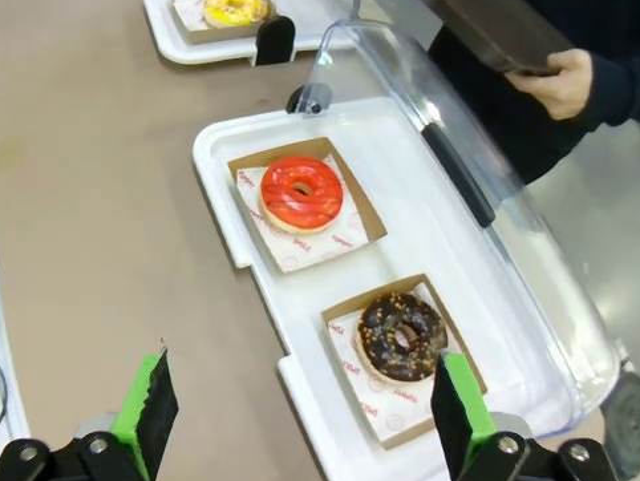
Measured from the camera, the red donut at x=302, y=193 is 51 cm away.
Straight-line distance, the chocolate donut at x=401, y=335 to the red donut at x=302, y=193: 18 cm.
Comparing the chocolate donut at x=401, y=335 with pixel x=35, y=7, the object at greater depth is pixel x=35, y=7.
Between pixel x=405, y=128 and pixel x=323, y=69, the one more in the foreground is pixel x=323, y=69.
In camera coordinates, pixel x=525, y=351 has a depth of 52 cm.
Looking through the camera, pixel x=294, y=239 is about 50 cm away.
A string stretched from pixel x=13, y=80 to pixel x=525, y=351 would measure 74 cm.
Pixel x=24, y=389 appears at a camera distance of 37 cm.
